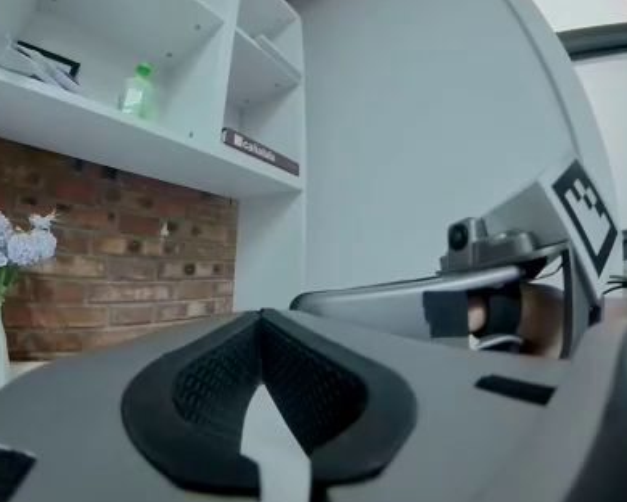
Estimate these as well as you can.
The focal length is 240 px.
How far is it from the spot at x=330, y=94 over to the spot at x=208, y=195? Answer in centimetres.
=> Measured in 3D, the distance from the spot at x=330, y=94 to the spot at x=208, y=195 is 70.3cm.
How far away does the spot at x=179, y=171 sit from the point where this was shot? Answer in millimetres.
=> The spot at x=179, y=171 lies at roughly 435mm from the camera.
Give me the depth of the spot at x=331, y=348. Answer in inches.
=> Seen from the camera, the spot at x=331, y=348 lies at a depth of 3.3in.
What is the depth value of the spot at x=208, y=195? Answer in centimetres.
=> Measured from the camera, the spot at x=208, y=195 is 69.2cm away.
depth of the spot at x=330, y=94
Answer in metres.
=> The spot at x=330, y=94 sits 0.925m from the camera.
